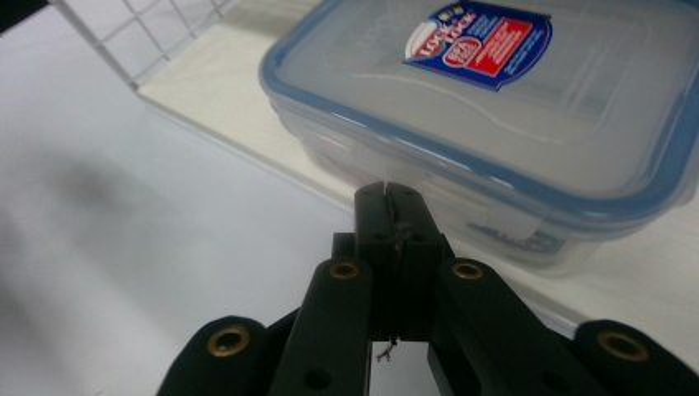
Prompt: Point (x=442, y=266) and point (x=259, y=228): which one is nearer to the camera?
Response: Point (x=442, y=266) is nearer.

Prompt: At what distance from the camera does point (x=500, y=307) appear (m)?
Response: The depth is 0.062 m.

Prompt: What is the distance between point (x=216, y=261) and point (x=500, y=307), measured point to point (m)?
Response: It comes to 0.131 m.

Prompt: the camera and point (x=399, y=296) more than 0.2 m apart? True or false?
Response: false

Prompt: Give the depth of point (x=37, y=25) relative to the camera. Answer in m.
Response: 0.338 m from the camera.

